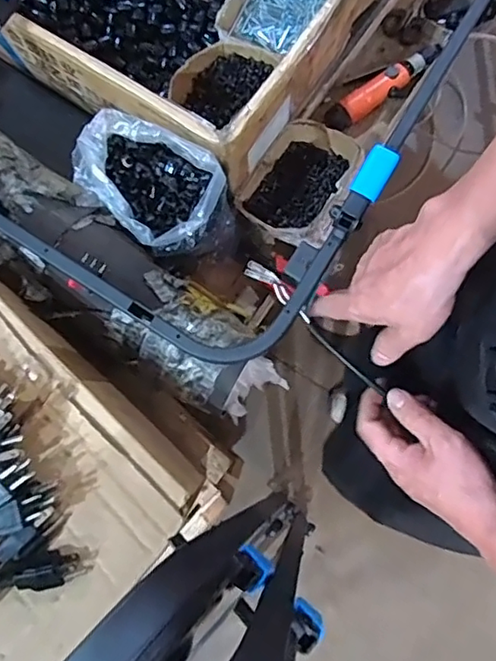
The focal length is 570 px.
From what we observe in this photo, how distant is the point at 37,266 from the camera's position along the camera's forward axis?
60.0 cm

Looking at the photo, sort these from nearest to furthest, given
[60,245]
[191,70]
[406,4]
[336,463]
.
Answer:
[60,245] → [191,70] → [406,4] → [336,463]

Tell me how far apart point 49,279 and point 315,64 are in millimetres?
427

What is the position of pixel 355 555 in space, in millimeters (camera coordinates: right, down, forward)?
(244, 499, 1397)

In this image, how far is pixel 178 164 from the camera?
2.112ft

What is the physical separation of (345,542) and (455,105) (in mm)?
1188

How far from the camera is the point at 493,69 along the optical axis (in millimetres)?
1449

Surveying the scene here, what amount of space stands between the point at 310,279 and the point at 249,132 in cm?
21.3

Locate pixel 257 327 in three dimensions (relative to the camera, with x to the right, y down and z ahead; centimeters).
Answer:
(1.2, -0.8, 79.4)

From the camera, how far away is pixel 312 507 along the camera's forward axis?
4.655 ft

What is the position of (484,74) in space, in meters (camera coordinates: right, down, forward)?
(0.654, -0.706, 1.485)

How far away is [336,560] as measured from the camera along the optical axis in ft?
4.559

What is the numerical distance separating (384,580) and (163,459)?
47.00 inches

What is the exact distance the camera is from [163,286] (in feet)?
1.967

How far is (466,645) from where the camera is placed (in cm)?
153.4

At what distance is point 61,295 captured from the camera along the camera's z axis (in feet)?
2.013

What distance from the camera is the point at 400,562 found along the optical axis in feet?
5.043

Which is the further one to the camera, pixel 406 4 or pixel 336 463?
pixel 336 463

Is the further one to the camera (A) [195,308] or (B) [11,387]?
(A) [195,308]

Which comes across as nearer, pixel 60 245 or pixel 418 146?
pixel 60 245

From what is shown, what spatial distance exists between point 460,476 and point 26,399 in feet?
1.294

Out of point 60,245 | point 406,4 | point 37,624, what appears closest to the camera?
point 37,624

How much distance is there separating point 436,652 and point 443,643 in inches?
1.02
